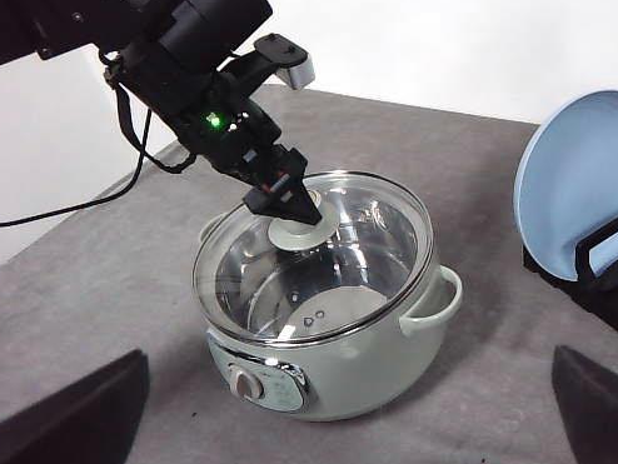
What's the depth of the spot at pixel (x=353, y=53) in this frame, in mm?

~998 mm

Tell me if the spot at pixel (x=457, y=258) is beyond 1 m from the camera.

No

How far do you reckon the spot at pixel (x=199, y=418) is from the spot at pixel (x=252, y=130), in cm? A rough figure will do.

~32 cm

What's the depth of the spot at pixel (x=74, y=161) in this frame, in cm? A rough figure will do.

~161 cm

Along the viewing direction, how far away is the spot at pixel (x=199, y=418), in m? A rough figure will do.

~0.61 m

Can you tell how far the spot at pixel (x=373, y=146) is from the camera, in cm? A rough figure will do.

~91 cm

